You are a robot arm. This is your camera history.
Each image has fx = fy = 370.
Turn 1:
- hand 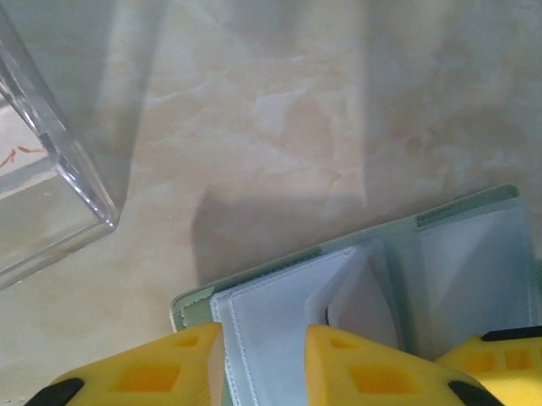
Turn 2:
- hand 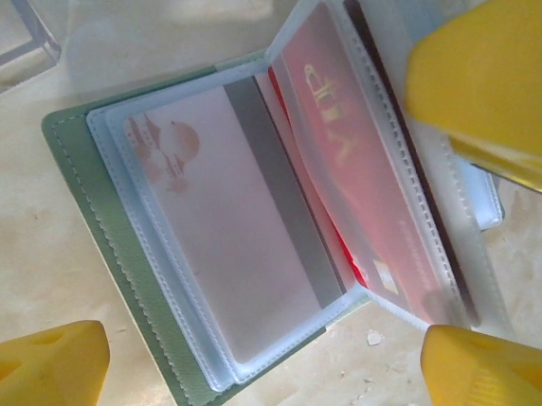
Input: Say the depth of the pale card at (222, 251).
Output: 0.12 metres
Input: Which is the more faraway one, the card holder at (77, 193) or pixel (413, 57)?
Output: the card holder at (77, 193)
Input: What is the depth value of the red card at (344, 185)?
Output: 0.11 metres
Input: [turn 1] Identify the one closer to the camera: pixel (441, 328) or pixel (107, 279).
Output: pixel (107, 279)
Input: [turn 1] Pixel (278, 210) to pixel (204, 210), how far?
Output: 0.03 metres
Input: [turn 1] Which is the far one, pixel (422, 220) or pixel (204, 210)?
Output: pixel (422, 220)
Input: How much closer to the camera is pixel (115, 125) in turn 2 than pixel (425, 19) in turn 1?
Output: 0.05 metres
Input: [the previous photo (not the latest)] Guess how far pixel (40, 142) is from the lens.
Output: 0.09 metres
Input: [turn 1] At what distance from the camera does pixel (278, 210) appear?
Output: 0.14 metres
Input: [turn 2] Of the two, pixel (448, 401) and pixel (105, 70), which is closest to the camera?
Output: pixel (448, 401)
